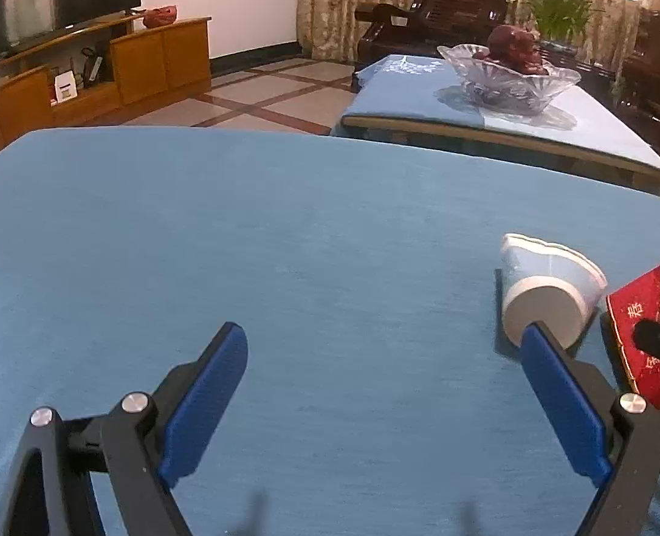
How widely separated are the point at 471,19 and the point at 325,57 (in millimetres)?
2085

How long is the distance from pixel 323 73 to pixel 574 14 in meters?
2.06

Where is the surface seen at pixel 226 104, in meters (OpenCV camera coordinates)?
(-0.719, -1.057, 2.250)

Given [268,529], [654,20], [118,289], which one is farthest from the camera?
[654,20]

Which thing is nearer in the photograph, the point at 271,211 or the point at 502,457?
the point at 502,457

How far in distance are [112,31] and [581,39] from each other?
10.765 ft

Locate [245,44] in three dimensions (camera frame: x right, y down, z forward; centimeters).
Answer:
(-87.4, -205.5, 301.3)

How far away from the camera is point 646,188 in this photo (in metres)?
0.44

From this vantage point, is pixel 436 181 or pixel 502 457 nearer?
pixel 502 457

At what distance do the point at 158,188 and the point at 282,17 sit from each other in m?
3.70

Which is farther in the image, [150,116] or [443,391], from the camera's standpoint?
[150,116]

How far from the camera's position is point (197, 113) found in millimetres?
2151

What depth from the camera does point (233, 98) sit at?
2351 mm

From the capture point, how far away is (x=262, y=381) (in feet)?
0.66

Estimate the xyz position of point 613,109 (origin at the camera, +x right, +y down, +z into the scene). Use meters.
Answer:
(1.421, -0.785, 1.365)

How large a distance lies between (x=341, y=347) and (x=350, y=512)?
0.324 feet

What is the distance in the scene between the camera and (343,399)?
0.631 ft

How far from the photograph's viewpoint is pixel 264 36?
311.3cm

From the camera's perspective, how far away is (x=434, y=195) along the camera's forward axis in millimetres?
342

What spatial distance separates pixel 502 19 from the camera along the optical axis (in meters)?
1.89

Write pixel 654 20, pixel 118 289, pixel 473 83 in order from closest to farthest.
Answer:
pixel 118 289 < pixel 473 83 < pixel 654 20

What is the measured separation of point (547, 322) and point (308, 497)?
15.7cm

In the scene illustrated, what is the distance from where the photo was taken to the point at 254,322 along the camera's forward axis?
0.23m
